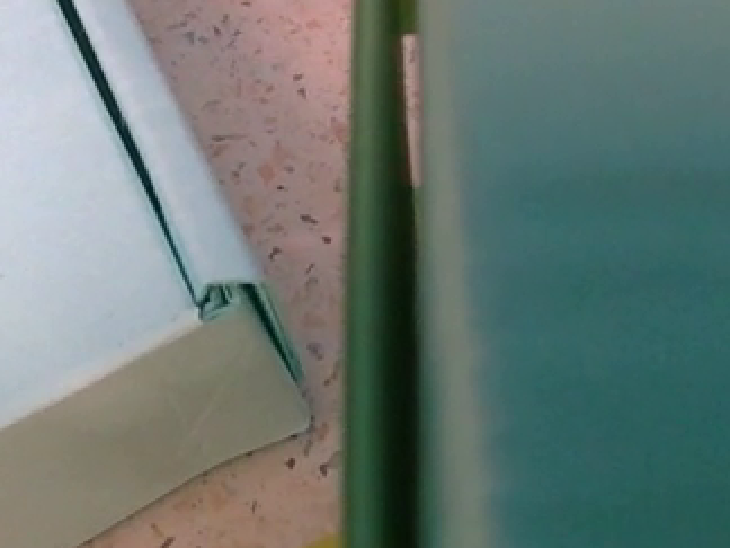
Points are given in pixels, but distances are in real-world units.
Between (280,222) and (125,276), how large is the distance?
0.050 meters

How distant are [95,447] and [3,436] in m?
0.014

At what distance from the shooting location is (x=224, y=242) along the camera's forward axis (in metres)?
0.096

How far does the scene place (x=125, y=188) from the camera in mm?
100

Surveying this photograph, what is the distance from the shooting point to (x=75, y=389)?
0.093 meters

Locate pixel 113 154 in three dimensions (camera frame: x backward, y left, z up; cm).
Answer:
(-10.2, 2.8, 1.4)

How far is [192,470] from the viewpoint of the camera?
125mm

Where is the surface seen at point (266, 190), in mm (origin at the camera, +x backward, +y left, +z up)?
(-146, 16, 14)

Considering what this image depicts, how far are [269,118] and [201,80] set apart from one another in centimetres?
1.5

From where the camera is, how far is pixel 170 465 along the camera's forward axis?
0.393ft

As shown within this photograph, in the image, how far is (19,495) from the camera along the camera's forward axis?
106 millimetres

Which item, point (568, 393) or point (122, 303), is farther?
point (122, 303)

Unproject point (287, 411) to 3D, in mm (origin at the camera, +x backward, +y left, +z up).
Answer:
(-122, 11, -19)

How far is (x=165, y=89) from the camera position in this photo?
0.340 ft

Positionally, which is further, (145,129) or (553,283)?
(145,129)

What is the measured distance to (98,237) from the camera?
98 millimetres

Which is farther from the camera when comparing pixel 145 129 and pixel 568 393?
pixel 145 129

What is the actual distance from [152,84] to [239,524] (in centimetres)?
6.3

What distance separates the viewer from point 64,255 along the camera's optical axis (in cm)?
9.8
